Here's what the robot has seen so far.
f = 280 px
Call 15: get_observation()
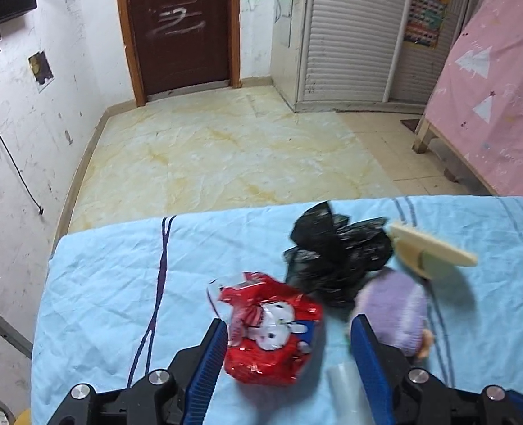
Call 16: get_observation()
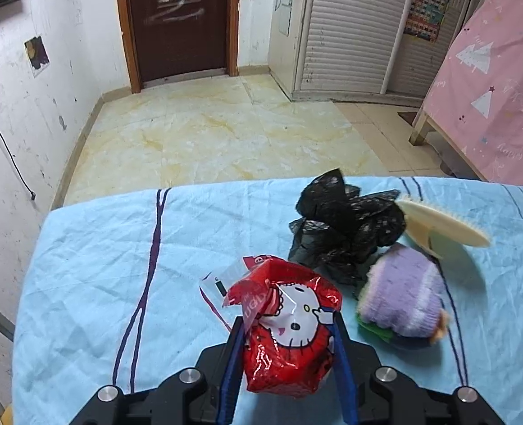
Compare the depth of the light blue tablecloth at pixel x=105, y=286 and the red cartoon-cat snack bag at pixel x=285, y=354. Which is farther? My answer is the light blue tablecloth.
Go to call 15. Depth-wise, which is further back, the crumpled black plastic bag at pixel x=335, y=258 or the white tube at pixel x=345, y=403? Farther: the crumpled black plastic bag
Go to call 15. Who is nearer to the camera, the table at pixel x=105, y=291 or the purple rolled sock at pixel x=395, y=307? the purple rolled sock
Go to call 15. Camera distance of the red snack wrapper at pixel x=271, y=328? 13.5 centimeters, roughly.
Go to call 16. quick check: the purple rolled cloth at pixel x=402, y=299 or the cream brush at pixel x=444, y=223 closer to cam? The nearer one is the purple rolled cloth.
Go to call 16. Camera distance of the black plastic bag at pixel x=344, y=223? It's about 14.8 centimeters away.
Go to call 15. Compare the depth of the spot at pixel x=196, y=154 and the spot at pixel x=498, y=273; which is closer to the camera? The spot at pixel x=498, y=273, it seems.
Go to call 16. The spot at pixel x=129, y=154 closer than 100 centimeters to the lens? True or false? False
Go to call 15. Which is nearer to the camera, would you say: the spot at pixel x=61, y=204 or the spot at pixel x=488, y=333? The spot at pixel x=488, y=333 is the nearer one.
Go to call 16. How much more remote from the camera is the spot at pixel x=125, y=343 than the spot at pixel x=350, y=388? The gap is 6.6 centimeters.
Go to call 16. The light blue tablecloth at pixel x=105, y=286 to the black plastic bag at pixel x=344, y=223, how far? My estimate is 15.2 centimeters.
